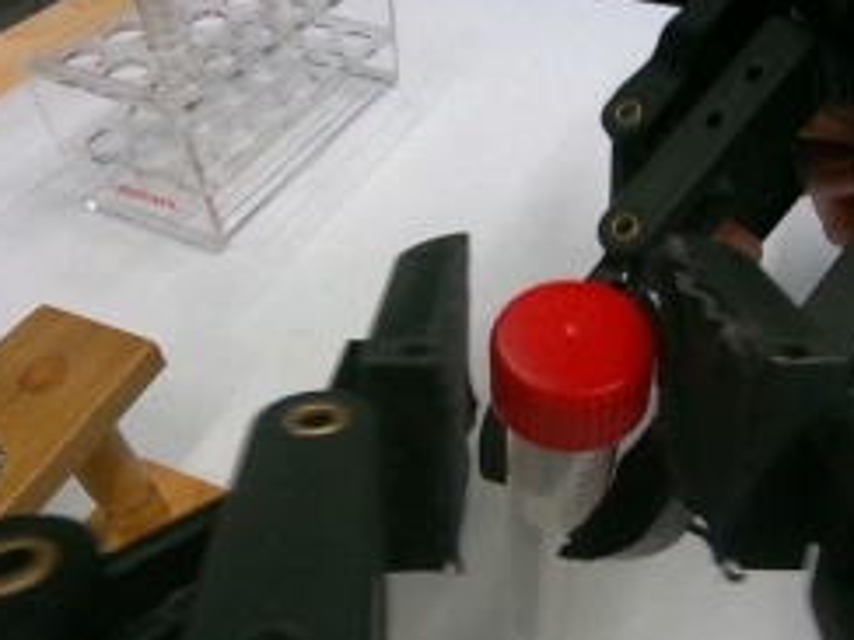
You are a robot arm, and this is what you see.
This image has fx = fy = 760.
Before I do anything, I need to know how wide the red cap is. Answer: 2.0 centimetres
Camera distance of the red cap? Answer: 9.5 centimetres
